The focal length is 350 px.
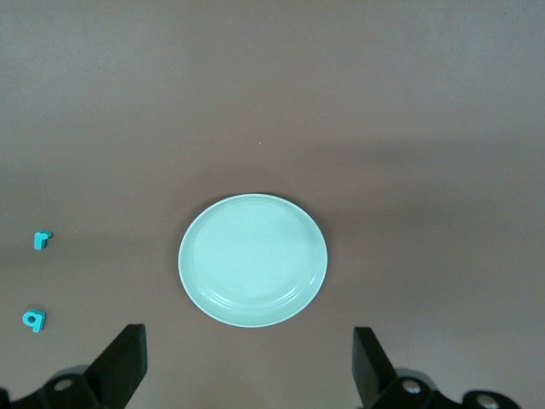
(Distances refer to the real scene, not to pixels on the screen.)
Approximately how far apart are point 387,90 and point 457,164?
0.469ft

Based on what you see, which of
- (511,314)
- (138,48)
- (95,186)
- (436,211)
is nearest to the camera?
(138,48)

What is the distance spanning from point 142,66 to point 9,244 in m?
0.297

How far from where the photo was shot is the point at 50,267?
1.576 feet

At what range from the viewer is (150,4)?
15.37 inches

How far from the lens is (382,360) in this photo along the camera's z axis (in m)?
0.118

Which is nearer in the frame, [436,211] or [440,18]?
[440,18]

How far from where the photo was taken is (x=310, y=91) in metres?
0.430

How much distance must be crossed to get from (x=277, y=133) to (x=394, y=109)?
0.152 metres

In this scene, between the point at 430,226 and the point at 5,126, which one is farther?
the point at 430,226

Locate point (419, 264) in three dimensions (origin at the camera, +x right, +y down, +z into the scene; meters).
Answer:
(0.218, 0.089, 0.516)

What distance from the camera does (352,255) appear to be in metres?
0.504

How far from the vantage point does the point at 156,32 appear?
0.400 m

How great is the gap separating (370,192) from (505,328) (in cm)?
34.2

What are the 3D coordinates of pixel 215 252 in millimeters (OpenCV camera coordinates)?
(-78, 66, 484)

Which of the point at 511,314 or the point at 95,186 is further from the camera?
the point at 511,314

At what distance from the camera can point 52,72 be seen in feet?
1.329

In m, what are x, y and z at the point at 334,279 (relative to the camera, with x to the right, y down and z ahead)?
(0.091, 0.109, 0.514)

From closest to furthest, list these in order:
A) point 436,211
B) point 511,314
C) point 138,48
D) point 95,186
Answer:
point 138,48 → point 95,186 → point 436,211 → point 511,314

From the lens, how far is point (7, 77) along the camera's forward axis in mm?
404

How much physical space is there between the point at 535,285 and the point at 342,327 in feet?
1.018

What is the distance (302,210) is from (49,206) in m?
0.326

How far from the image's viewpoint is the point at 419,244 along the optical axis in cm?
50.5
